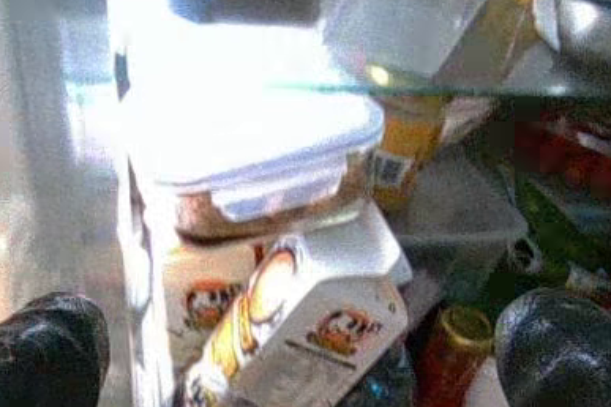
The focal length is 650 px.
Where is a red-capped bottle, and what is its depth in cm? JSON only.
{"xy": [446, 362], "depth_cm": 42.0}
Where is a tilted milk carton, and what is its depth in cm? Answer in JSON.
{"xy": [288, 336], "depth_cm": 36.5}
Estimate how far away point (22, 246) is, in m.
0.132
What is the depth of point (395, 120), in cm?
39.4
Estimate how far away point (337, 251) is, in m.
0.357
